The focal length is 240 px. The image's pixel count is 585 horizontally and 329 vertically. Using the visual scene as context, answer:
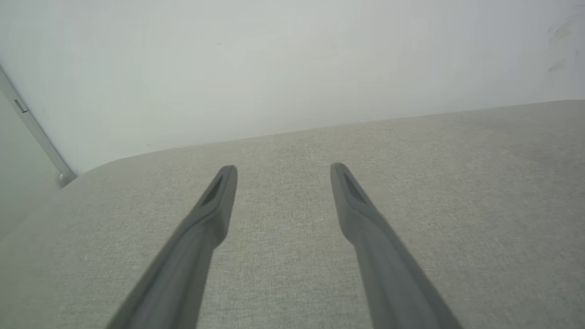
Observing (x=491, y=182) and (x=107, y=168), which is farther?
(x=107, y=168)

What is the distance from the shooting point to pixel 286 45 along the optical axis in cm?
52.9

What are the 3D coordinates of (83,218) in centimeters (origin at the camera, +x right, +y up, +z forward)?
(-27.9, -7.3, 31.2)

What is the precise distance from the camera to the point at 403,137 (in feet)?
1.210

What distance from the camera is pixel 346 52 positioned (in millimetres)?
537

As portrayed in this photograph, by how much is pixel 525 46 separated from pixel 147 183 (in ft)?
2.865

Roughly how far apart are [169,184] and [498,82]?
79.3 centimetres

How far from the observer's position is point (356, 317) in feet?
0.574

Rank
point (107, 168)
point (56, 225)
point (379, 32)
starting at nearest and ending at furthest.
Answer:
point (56, 225) → point (107, 168) → point (379, 32)

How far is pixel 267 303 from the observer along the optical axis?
0.627 feet

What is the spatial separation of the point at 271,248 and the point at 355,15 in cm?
51.0

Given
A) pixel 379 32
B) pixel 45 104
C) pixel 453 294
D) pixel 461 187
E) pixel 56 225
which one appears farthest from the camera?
pixel 45 104

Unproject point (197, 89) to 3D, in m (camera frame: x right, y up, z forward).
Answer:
(-0.237, 0.191, 0.588)

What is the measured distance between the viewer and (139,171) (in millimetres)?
407

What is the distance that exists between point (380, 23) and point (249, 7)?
0.291 meters

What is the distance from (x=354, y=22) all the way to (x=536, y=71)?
0.510 metres

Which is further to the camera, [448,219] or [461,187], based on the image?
[461,187]

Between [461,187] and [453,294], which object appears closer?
[453,294]

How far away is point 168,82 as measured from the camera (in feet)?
1.897

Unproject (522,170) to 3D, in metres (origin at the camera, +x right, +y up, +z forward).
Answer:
(0.275, -0.007, 0.268)

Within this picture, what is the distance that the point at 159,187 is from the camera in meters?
0.346

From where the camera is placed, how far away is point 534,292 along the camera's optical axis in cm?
16.7

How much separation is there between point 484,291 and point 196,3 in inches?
25.41
